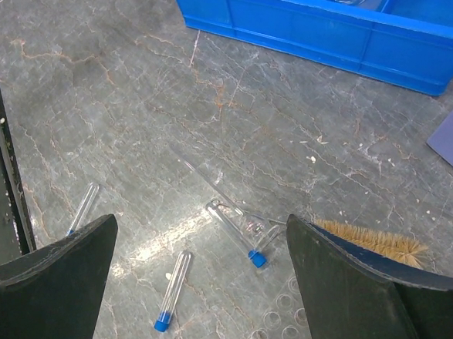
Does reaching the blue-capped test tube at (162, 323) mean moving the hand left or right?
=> left
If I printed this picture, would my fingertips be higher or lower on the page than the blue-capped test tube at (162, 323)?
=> higher
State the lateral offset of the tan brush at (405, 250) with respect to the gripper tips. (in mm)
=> right by 174 mm
